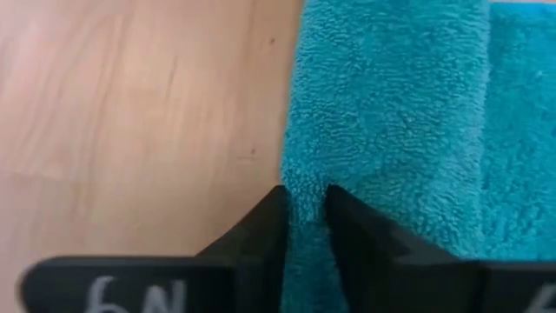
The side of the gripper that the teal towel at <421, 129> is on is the right.
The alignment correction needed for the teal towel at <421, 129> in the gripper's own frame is 4.2 centimeters to the right and 2.9 centimeters up.
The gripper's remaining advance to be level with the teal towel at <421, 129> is 0.5 centimeters.
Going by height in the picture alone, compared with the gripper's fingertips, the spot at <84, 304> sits lower.
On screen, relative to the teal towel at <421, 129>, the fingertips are lower.
